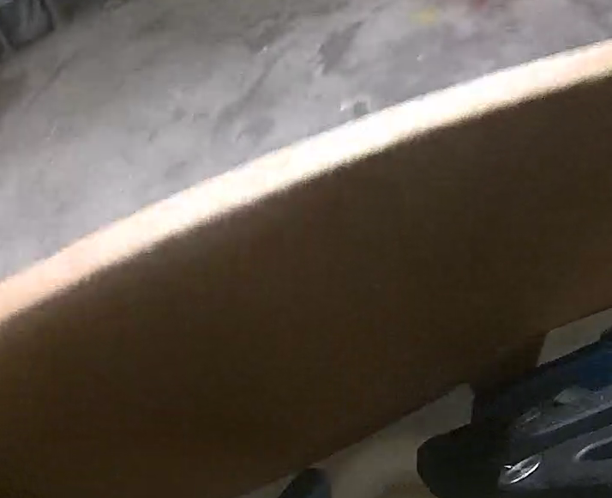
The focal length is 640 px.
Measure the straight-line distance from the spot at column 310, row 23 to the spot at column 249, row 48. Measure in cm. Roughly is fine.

~12 cm

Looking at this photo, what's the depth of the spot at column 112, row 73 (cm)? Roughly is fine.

~119 cm

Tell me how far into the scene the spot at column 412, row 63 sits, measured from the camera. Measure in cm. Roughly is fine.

~103 cm

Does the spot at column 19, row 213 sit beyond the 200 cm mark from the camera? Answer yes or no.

No

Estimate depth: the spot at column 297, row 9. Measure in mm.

~1197 mm

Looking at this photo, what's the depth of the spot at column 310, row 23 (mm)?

~1153 mm

